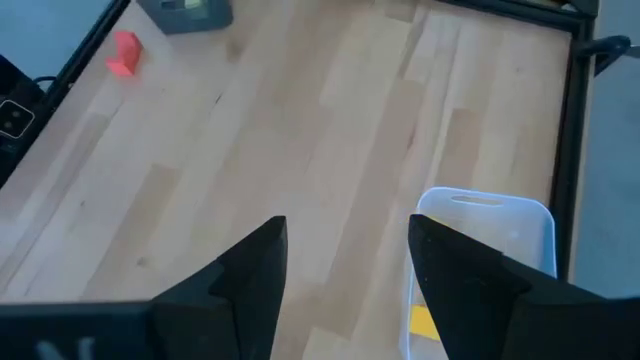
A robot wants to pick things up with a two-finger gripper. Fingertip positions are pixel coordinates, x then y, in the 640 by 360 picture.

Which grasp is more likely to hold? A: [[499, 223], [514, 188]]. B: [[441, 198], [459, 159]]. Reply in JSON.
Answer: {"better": "A", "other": "off_balance"}

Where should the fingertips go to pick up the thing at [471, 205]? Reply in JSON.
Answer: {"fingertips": [[494, 225], [512, 184]]}

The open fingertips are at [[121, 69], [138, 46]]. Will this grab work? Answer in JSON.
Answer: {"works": false, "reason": "too_narrow"}

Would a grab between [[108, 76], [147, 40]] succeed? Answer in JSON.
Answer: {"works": true}

